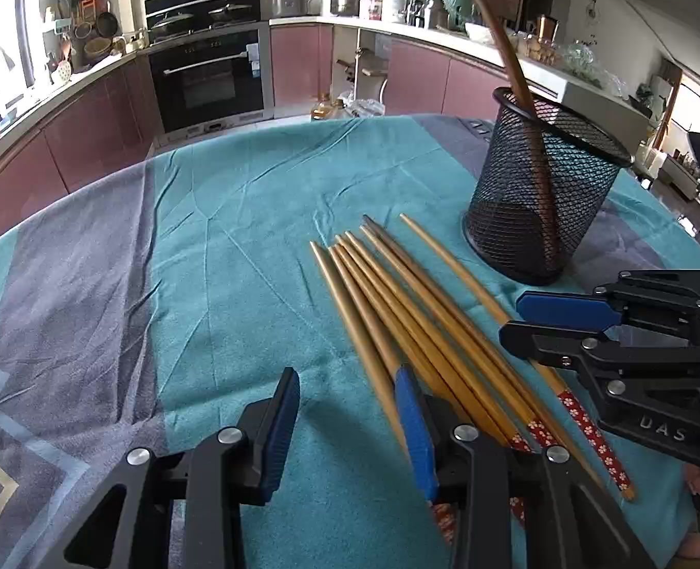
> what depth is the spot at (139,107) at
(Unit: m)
Maybe 1.429 metres.
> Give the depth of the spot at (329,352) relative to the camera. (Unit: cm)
Somewhere near 13.6 centimetres.
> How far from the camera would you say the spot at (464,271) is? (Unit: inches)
Roughly 6.7 inches.
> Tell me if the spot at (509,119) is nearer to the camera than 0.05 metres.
no
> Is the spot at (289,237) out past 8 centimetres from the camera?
yes
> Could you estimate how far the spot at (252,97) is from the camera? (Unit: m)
Somewhere near 1.849 metres.
